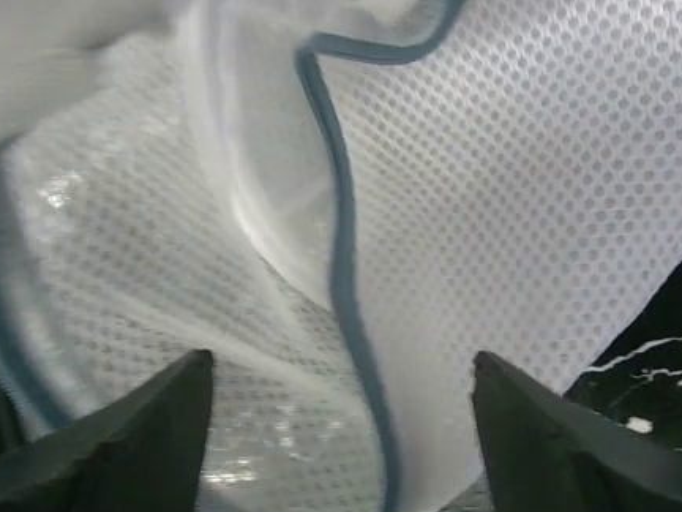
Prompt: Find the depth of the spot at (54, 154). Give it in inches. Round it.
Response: 12 in

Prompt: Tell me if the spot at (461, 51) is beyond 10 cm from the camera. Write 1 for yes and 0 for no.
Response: 1

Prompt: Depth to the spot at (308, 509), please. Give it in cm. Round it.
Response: 24 cm

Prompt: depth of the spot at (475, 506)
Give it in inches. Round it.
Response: 8 in

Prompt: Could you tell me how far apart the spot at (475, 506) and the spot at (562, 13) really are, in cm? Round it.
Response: 16 cm

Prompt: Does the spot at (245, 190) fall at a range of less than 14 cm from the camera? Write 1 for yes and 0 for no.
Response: 0

